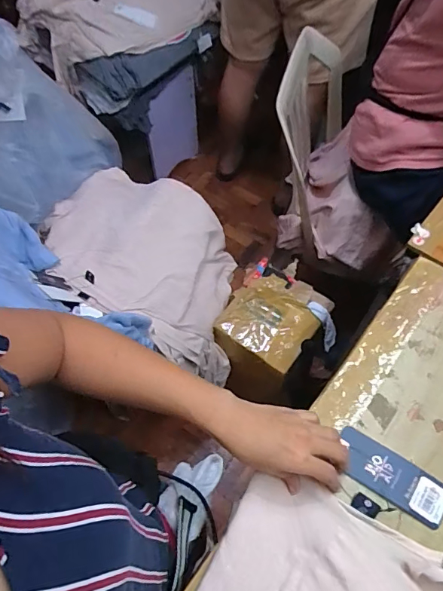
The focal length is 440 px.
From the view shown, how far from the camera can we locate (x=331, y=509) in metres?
0.41

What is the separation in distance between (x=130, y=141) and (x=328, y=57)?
34.71 inches

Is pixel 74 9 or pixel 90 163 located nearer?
pixel 90 163

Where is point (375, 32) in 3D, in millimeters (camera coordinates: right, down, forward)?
(427, -722, 1298)

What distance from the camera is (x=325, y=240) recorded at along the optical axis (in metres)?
1.04

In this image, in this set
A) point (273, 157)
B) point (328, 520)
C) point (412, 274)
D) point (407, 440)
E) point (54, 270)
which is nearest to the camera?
point (328, 520)

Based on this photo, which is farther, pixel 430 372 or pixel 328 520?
pixel 430 372

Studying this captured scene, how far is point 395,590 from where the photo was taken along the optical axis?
361mm

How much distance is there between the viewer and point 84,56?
52.54 inches

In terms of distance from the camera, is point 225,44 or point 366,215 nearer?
point 366,215

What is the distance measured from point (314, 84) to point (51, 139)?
78.0 cm

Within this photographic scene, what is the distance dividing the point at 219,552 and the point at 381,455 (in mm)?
190

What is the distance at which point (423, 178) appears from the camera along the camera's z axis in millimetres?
840

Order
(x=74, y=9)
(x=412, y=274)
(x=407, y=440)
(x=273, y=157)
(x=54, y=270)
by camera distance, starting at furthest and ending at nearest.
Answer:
(x=273, y=157) > (x=74, y=9) > (x=54, y=270) > (x=412, y=274) > (x=407, y=440)

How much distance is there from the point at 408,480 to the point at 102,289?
2.294 ft

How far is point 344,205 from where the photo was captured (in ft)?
3.27

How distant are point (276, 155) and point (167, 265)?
3.025 feet

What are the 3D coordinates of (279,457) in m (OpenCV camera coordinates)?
(0.052, 0.146, 0.379)

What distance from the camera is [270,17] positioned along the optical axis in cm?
126.5

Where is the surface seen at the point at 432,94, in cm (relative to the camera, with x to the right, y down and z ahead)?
(35.2, -33.1, 77.4)

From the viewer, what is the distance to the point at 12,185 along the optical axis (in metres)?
1.02

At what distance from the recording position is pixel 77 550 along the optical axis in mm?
222

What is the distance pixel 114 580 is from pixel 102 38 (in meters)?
1.51
